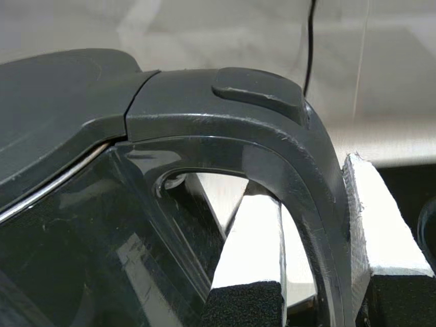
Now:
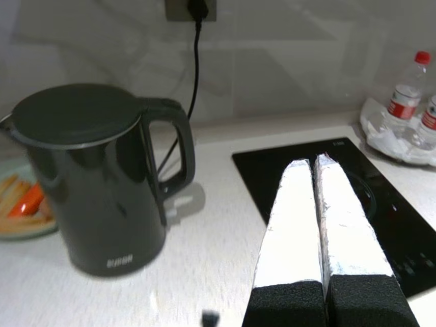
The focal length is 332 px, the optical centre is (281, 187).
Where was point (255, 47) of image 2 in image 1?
[395, 21]
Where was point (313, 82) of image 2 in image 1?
out of view
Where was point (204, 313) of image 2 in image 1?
out of view
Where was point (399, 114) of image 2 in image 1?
out of view
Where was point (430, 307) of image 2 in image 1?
out of view
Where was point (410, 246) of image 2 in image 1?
out of view
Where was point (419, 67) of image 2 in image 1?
out of view
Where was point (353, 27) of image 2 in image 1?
out of view
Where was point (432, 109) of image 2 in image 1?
out of view
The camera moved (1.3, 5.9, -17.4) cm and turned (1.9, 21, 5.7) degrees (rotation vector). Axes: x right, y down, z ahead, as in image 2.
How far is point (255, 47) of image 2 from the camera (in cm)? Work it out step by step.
Match in image 1: (395, 21)
Lens distortion: small
Without the rotation = (395, 21) rotated by (-1.9, -21, -5.7) degrees = (253, 38)
Shift in y = 38 − 47 = -9 px, too small to triangulate
Estimated depth ≈ 67.3 cm
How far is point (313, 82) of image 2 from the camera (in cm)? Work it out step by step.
Match in image 1: out of view, so can't triangulate
Estimated depth ≈ 79.0 cm
